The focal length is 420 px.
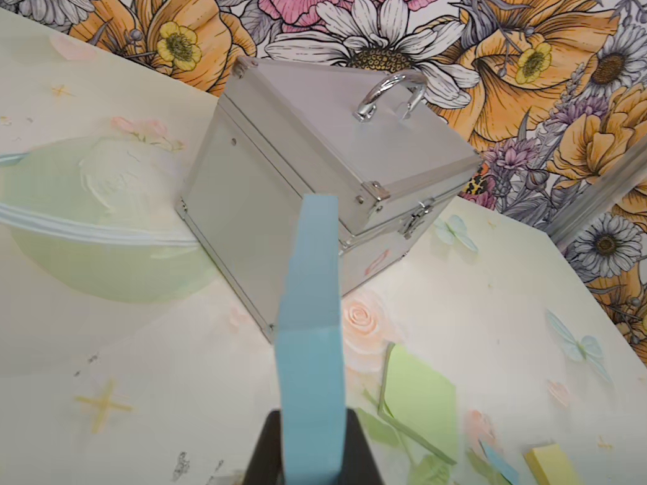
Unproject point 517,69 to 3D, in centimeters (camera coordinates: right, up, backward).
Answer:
(31.2, 26.4, -65.5)

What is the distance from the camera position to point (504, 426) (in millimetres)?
444

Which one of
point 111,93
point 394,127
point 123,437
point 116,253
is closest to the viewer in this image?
point 123,437

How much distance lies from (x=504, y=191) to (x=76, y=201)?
765mm

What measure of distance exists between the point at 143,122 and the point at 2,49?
0.523ft

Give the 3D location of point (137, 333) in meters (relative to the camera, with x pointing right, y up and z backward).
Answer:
(-0.134, -0.060, -0.305)

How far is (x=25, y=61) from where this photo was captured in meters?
0.429

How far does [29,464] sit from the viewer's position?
23.1cm

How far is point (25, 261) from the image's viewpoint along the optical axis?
296mm

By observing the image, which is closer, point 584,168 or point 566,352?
point 566,352

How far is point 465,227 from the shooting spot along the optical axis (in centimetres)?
72.0

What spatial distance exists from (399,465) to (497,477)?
11.0 centimetres

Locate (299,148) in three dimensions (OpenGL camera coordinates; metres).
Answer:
(-0.018, 0.064, -0.294)

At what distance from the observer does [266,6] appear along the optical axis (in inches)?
20.53

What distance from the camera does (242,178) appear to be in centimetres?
33.3

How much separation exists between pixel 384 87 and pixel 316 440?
297 mm

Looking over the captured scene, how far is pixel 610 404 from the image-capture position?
1.887ft

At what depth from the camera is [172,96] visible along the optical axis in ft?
1.715

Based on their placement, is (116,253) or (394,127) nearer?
(116,253)

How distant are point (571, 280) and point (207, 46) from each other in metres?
0.741

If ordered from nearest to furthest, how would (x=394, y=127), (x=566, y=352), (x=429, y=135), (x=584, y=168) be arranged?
(x=394, y=127) < (x=429, y=135) < (x=566, y=352) < (x=584, y=168)

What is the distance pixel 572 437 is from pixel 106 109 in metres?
0.616
